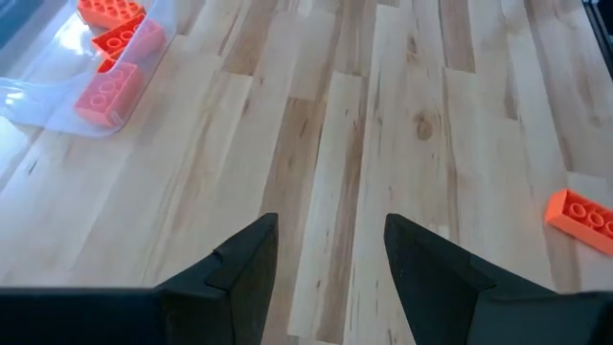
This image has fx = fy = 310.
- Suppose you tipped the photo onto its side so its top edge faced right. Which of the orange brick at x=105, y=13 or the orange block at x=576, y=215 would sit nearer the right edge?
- the orange brick
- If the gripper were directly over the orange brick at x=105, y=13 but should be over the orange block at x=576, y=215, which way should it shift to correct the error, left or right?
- right
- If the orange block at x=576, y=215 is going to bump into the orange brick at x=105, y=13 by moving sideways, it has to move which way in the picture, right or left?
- left
